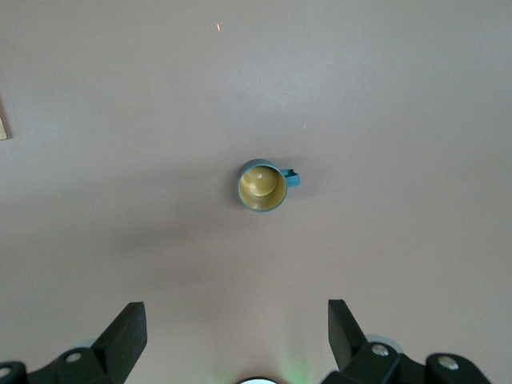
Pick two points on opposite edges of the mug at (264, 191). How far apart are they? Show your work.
Physical size: about 9.1 cm
Endpoints: (257, 210), (274, 166)
Apparent size = sqrt((274 - 257)^2 + (210 - 166)^2) = 47 px
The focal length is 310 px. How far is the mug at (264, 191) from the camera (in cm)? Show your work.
Distance = focal length * physical size / apparent size = 310 * 9.1 / 47 = 60.0 cm
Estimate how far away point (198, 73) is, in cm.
55.6
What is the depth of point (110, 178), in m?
0.59
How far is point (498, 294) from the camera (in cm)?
68.6
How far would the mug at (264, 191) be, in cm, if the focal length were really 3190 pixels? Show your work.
Distance = focal length * physical size / apparent size = 3190 * 9.1 / 47 = 617.6 cm
